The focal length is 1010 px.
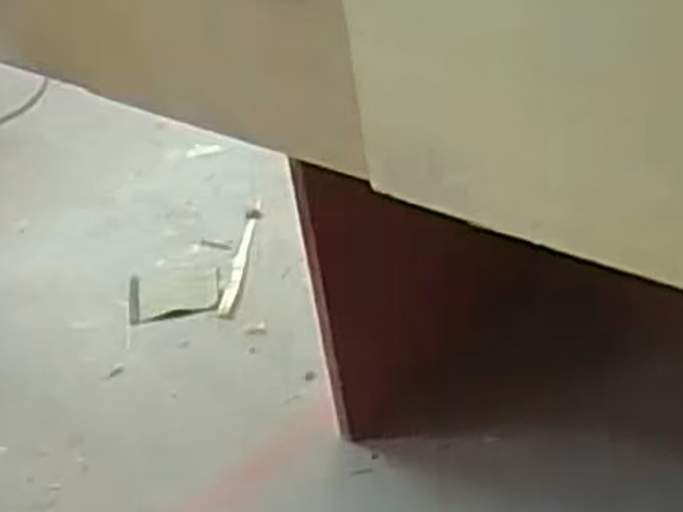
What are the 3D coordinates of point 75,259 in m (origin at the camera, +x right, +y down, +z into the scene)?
(-0.397, 0.006, 1.523)

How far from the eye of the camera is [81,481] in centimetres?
112.9

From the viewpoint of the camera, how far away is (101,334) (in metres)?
1.349

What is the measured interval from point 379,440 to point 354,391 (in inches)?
2.42

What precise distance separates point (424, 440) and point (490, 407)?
0.266 ft

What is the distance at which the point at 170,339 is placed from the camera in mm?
1325

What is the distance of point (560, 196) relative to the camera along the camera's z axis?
1.948 ft

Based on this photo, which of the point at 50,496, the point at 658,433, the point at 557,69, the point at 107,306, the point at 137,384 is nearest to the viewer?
the point at 557,69

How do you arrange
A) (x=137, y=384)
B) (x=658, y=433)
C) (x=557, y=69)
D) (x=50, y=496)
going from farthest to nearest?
(x=137, y=384) > (x=50, y=496) > (x=658, y=433) > (x=557, y=69)

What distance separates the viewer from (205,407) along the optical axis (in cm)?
121.8

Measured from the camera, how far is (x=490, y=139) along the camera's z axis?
61.2 centimetres

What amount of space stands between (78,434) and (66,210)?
1.934 feet

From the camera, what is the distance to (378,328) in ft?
3.736

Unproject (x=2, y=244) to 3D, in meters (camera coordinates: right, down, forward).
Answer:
(-0.535, -0.018, 1.613)

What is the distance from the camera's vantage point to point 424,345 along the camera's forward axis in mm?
1131

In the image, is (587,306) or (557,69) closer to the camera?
(557,69)

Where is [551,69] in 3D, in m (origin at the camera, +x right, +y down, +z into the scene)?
(0.123, -0.109, 0.582)

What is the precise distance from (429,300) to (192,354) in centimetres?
33.8

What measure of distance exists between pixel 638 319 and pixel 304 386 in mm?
404

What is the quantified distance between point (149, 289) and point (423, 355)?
1.574 feet

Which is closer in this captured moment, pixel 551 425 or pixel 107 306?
pixel 551 425

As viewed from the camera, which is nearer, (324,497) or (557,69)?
(557,69)

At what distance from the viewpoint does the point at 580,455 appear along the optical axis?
1.037 meters
